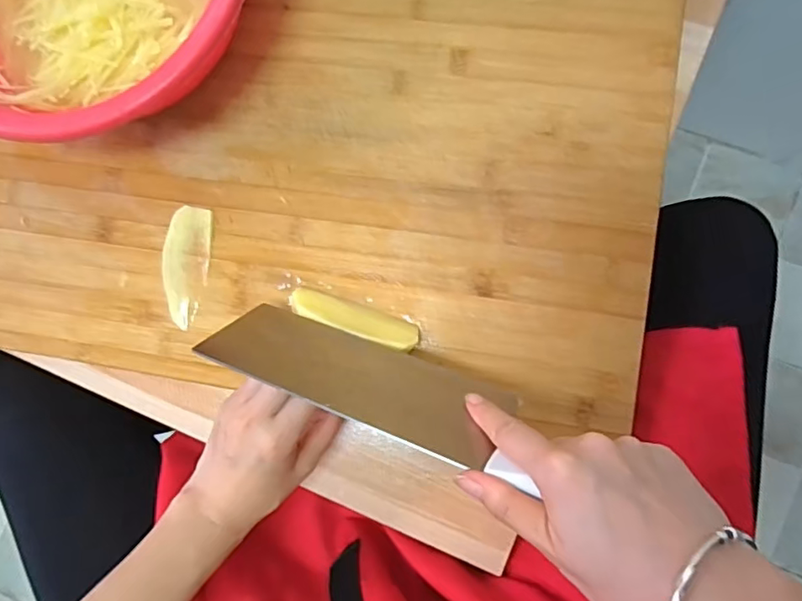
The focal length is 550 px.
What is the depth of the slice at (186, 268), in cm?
41.3
